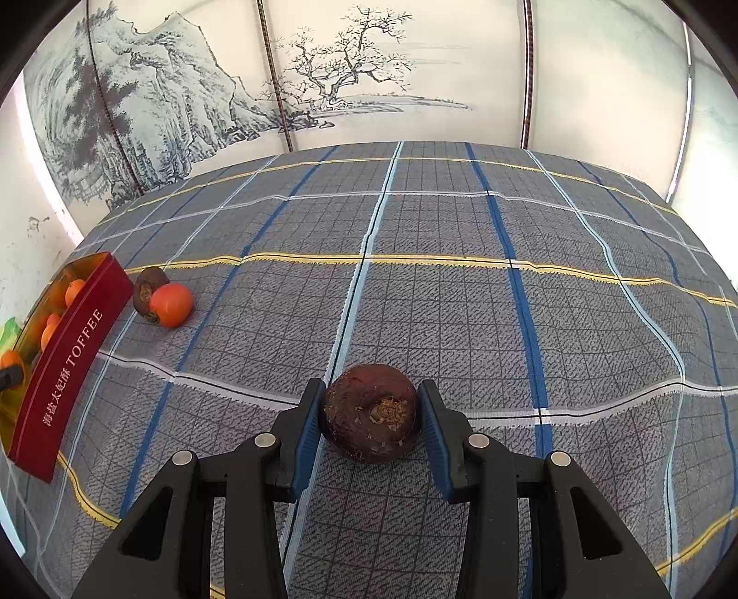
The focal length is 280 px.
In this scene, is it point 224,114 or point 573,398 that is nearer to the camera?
point 573,398

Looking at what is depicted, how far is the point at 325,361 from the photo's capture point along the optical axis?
0.15 m

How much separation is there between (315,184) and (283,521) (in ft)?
1.03

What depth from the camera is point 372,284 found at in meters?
0.18

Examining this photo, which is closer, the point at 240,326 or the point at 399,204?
the point at 240,326

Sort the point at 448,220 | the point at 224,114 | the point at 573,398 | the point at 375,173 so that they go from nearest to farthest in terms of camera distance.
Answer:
the point at 573,398 → the point at 448,220 → the point at 375,173 → the point at 224,114

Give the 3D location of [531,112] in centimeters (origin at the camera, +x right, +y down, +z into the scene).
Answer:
(30.6, -38.0, 37.5)

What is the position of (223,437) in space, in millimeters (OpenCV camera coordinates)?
(-74, 63, 120)

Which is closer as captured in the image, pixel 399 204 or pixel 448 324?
pixel 448 324

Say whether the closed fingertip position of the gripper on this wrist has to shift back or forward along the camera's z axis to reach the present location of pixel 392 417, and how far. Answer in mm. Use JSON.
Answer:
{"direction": "back", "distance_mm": 30}

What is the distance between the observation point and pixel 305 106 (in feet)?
1.49

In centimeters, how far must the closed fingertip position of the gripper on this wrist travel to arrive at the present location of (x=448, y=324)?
5.7

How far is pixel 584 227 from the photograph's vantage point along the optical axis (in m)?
0.21

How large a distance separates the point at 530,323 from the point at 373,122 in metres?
0.50

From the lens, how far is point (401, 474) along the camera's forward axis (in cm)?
10.5

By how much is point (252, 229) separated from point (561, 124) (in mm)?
581

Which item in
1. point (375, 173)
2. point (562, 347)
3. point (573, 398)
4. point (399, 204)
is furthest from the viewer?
point (375, 173)

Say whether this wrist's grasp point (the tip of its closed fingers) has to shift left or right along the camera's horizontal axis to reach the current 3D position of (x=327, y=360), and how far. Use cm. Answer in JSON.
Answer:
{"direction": "left", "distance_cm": 2.4}

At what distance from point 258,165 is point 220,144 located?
24.6 centimetres

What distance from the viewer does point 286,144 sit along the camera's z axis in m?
0.52

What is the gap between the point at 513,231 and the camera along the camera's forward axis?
20.4 cm

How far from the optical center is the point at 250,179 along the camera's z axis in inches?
14.03

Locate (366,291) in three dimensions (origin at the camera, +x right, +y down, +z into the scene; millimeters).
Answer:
(-2, -13, 176)

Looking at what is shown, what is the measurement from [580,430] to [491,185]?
9.95 inches

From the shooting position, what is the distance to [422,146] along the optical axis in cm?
36.7

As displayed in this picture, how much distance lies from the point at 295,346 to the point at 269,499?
0.10 m

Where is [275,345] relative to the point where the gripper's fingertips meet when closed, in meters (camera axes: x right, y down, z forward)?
(-0.055, -0.018, 0.027)
